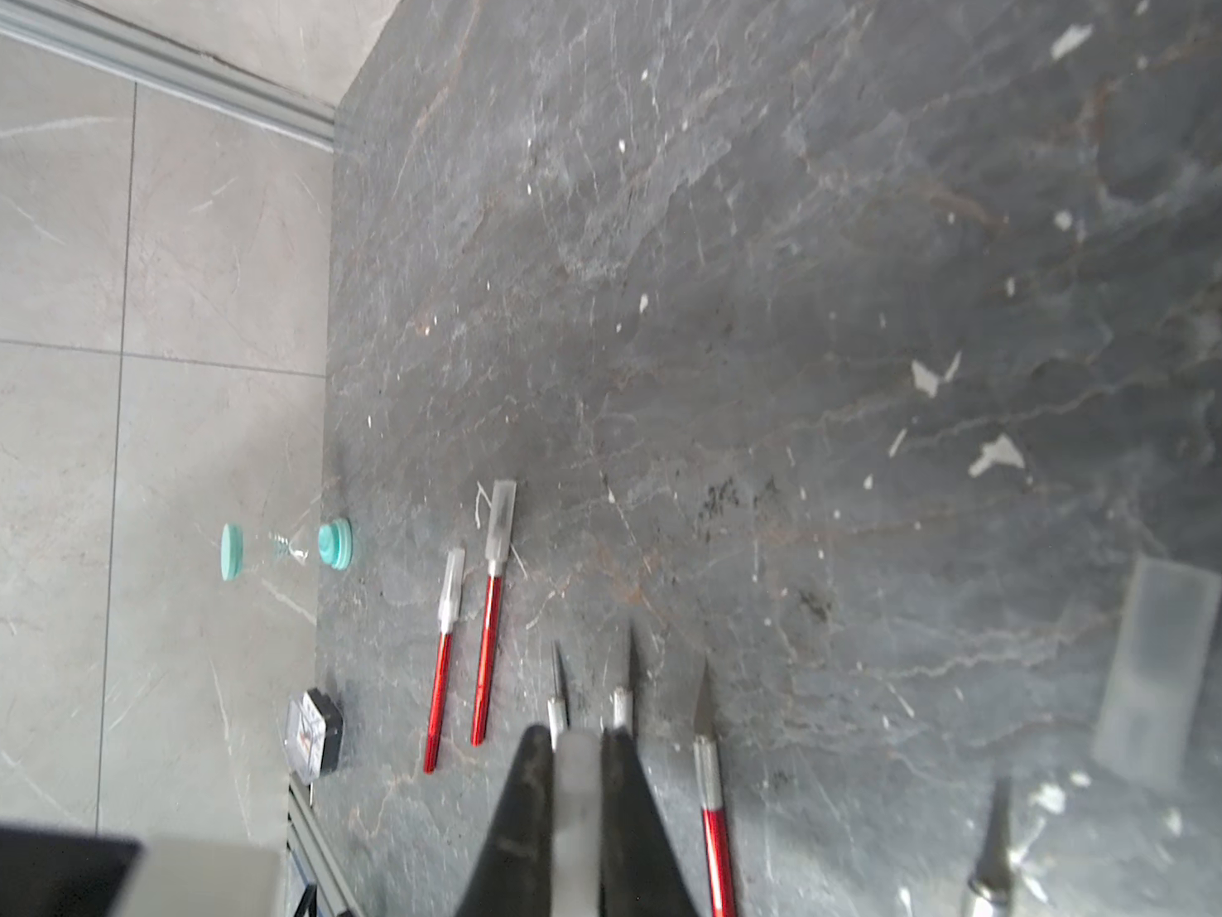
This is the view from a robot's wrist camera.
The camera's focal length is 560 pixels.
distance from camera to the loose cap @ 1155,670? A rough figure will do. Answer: About 11 cm.
